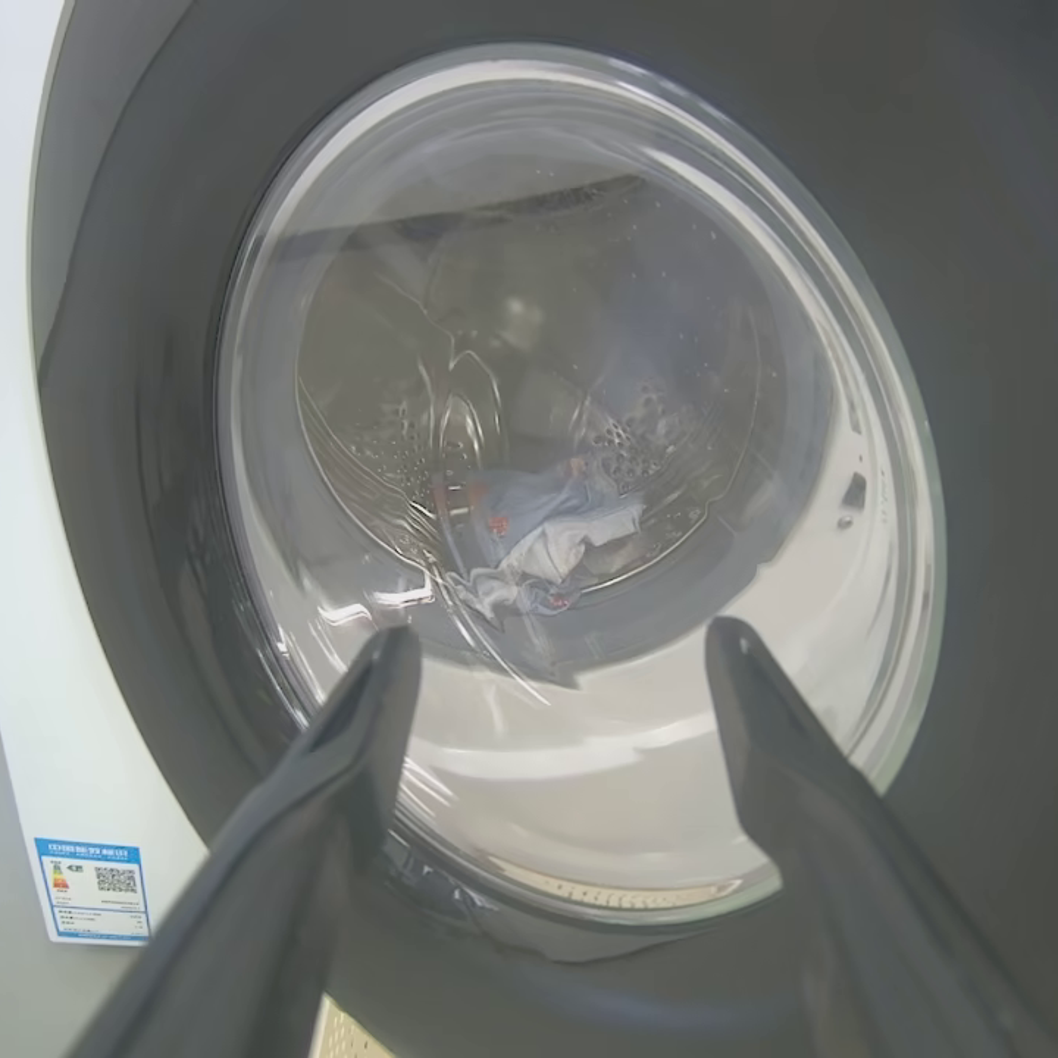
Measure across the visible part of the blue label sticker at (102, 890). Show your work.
True size: about 6.8 cm
Edges: (44, 890), (144, 890)
Apparent size = 144 - 44 = 100 px
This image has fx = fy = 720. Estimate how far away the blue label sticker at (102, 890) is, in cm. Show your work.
Distance from the camera = focal length * true size / apparent size = 720 * 6.8 / 100 = 49.0 cm
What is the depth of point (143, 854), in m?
0.469
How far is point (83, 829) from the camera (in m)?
0.454
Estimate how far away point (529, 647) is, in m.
0.452
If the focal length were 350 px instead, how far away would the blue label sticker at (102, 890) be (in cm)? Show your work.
Distance from the camera = focal length * true size / apparent size = 350 * 6.8 / 100 = 23.8 cm
